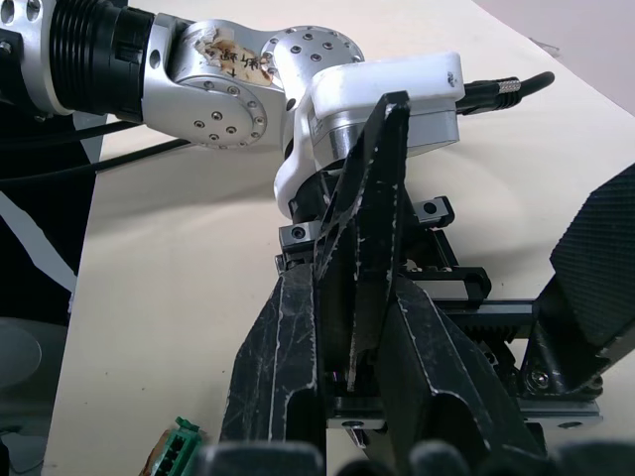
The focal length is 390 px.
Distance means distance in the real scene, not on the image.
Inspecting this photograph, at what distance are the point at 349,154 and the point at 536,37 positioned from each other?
36.9cm

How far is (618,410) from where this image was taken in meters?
0.150

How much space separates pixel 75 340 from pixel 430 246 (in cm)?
16.3

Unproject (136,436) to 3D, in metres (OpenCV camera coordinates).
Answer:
(-0.072, 0.079, 0.151)

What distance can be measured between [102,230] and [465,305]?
0.661ft

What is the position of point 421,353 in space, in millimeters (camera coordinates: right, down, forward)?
(17, 19, 64)

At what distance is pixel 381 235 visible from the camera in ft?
0.230

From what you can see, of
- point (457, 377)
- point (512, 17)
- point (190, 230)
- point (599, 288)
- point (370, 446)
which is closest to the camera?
point (457, 377)

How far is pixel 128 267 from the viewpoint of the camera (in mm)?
204

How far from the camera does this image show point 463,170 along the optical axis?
0.239 metres

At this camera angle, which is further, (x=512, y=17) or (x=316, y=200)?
(x=512, y=17)

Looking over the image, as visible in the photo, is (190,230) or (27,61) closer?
(27,61)

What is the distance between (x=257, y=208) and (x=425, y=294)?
0.517ft

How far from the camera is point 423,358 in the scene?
0.063 metres

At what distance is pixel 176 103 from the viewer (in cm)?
17.8

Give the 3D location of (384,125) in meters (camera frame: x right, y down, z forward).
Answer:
(0.011, -0.019, 0.068)

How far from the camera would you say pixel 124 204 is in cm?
23.2

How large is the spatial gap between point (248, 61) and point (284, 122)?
3.2 cm

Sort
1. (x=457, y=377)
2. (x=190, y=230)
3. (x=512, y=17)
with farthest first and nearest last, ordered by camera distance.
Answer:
(x=512, y=17)
(x=190, y=230)
(x=457, y=377)

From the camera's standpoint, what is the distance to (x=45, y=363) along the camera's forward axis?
31.9 cm

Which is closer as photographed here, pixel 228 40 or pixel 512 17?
pixel 228 40

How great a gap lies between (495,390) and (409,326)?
0.017 meters

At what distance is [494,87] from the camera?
0.125m
